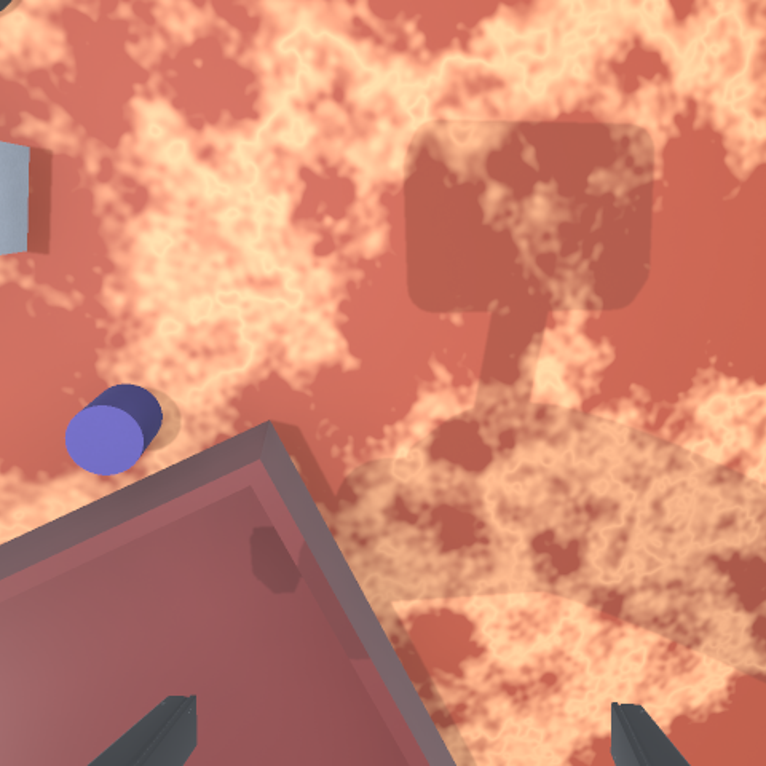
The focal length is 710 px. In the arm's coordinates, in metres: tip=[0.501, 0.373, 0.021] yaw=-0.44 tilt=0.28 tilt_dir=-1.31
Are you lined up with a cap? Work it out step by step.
Cap: pixel (114, 430)
Where the gripper would land: (375, 544)
Error right in the image ≈ -0.064 m
Error up in the image ≈ 0.046 m
Image right, in the arm's axes = (cos(yaw), sin(yaw)) = (cos(-0.44), sin(-0.44)) = (0.905, -0.426)
Image up, in the arm's axes = (-sin(yaw), cos(yaw)) = (0.426, 0.905)
Move = error right × image right + error up × image up = -0.064 × (0.905, -0.426) + 0.046 × (0.426, 0.905) = (-0.038, 0.069) m
New position = tip + move = (0.501, 0.373) + (-0.038, 0.069) = (0.463, 0.442) m
Distance to move = √((-0.038)² + 0.069²) = 0.079 m
Lined up (within 0.02 m)? 0.079 ≥ 0.02, so no
